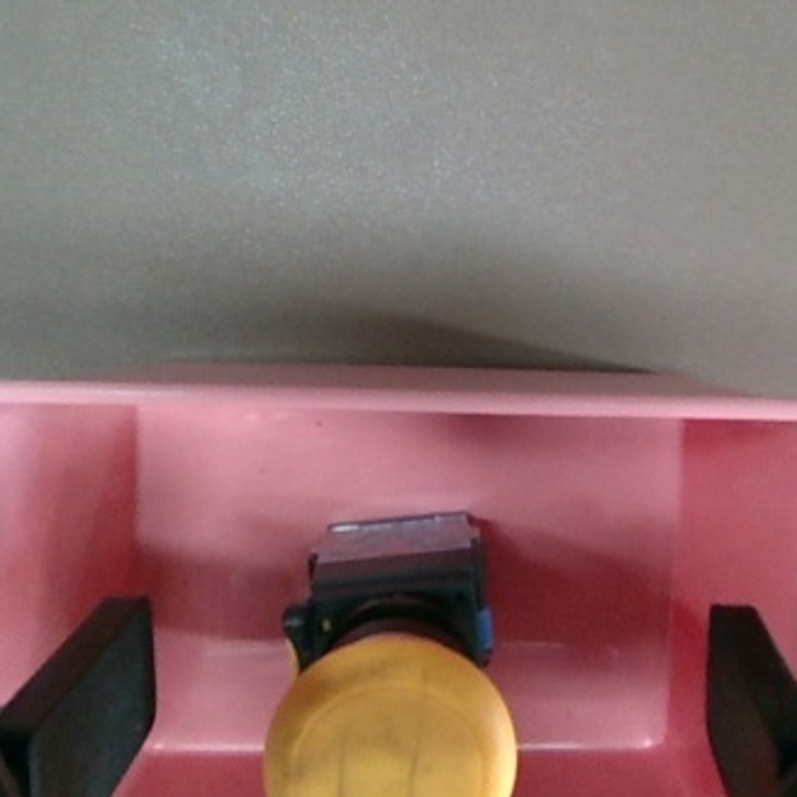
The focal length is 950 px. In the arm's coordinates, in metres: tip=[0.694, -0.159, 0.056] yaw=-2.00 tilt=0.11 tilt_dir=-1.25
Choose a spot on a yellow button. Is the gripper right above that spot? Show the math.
Yellow button: pixel (388, 761)
Spot straight below the gripper: (438, 627)
Offset right in the image ≈ -0.008 m
Offset up in the image ≈ -0.010 m
Image right, in the arm's axes = (cos(yaw), sin(yaw)) = (cos(-2.00), sin(-2.00)) = (-0.416, -0.909)
Image up, in the arm's axes = (-sin(yaw), cos(yaw)) = (0.909, -0.416)
Move = offset right × image right + offset up × image up = -0.008 × (-0.416, -0.909) + (-0.010) × (0.909, -0.416) = (-0.006, 0.011) m
Target = tip + move = (0.694, -0.159) + (-0.006, 0.011) = (0.688, -0.148) m
Distance to move = √((-0.006)² + 0.011²) = 0.013 m
Lined up (within 0.02 m)? 0.013 < 0.02, so yes
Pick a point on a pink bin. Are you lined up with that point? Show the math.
Pink bin: pixel (637, 500)
Spot straight below the gripper: (438, 627)
Offset right in the image ≈ 0.048 m
Offset up in the image ≈ 0.005 m
Image right, in the arm's axes = (cos(yaw), sin(yaw)) = (cos(-2.00), sin(-2.00)) = (-0.416, -0.909)
Image up, in the arm's axes = (-sin(yaw), cos(yaw)) = (0.909, -0.416)
Move = offset right × image right + offset up × image up = 0.048 × (-0.416, -0.909) + 0.005 × (0.909, -0.416) = (-0.015, -0.046) m
Target = tip + move = (0.694, -0.159) + (-0.015, -0.046) = (0.679, -0.205) m
Distance to move = √((-0.015)² + (-0.046)²) = 0.048 m
Lined up (within 0.02 m)? 0.048 ≥ 0.02, so no
